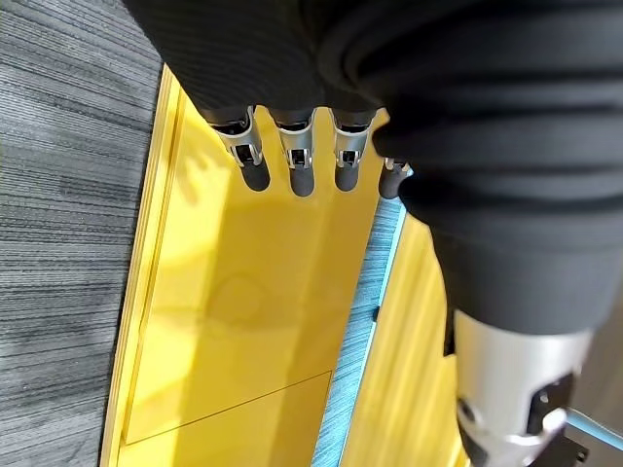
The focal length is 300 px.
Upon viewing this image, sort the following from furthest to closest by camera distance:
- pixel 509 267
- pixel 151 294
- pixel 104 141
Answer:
pixel 104 141
pixel 151 294
pixel 509 267

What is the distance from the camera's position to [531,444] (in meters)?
0.070

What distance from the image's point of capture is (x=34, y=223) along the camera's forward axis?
17.19 inches

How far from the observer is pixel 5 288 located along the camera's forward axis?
16.95 inches

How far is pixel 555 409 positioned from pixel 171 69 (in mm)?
118

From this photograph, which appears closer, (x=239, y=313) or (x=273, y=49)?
(x=273, y=49)

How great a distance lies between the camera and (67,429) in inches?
21.05

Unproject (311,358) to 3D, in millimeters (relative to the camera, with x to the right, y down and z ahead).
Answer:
(-15, 224, 633)

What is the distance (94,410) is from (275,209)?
19.84 inches

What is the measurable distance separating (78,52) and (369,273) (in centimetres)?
82.1

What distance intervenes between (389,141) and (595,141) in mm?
31

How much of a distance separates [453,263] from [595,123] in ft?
0.101

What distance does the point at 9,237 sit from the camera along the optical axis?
421 mm

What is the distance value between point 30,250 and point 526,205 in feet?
1.960

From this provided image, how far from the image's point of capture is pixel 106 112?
0.465 metres

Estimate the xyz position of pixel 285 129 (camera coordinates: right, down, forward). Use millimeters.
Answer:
(-14, -54, 135)

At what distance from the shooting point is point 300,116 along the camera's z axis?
12.2cm

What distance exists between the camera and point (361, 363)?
107.2 cm

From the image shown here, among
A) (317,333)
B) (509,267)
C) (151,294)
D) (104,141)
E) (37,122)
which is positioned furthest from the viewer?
(317,333)

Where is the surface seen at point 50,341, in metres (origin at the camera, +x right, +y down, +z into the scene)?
(-0.427, 0.143, 0.485)

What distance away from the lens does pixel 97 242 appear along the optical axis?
0.498 meters

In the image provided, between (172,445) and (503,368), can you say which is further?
(172,445)
